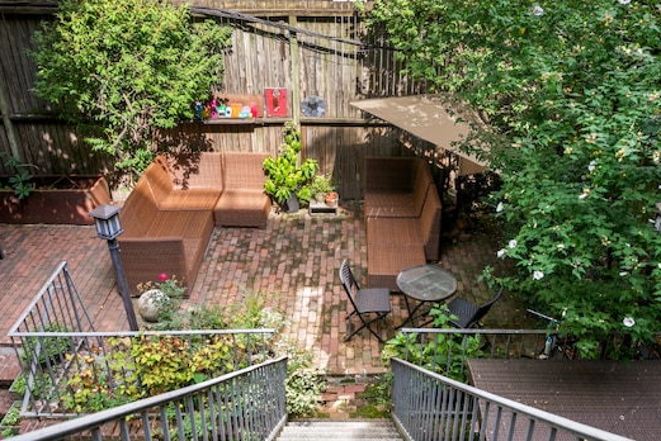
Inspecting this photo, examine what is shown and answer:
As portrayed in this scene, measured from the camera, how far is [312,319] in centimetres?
674

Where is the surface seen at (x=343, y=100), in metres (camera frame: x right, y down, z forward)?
(0.22, -2.01, 8.86)

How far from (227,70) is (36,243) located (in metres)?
4.01

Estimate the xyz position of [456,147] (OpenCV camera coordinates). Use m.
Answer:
(1.47, -0.85, 6.11)

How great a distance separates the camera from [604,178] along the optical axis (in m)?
3.73

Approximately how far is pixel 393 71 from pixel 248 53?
2.39m

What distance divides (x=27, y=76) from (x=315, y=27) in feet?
15.6

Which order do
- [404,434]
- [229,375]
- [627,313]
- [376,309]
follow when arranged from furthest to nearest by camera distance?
1. [376,309]
2. [404,434]
3. [627,313]
4. [229,375]

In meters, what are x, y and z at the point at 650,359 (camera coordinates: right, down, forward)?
(2.84, 1.23, 4.59)

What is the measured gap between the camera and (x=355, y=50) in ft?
27.9

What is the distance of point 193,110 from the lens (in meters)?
8.67

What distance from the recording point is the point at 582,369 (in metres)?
4.33

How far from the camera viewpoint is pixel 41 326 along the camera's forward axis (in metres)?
5.56

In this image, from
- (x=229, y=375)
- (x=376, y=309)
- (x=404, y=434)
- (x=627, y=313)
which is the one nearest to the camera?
(x=229, y=375)

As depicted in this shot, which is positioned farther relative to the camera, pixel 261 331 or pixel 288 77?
pixel 288 77

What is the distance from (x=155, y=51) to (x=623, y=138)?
21.1ft

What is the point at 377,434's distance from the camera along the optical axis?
489 cm

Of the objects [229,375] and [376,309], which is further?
[376,309]

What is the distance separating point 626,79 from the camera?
12.6 feet

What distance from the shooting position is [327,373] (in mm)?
5927

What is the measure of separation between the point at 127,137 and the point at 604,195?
718 centimetres

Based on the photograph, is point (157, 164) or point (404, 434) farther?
point (157, 164)

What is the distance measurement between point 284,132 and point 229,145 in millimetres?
1012
